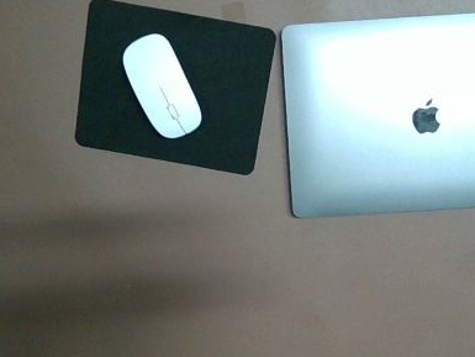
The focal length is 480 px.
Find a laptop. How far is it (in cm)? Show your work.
Location: (423, 113)
Edge pixels: (421, 17), (433, 208)
Apparent span = sqrt((433 - 421)^2 + (208 - 17)^2) = 191 px
Actual span ≈ 21.0 cm
Distance = focal length * actual span / apparent span = 480 * 21.0 / 191 = 52.8 cm
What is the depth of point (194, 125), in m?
0.524
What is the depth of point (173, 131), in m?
0.524
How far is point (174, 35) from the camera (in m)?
0.520
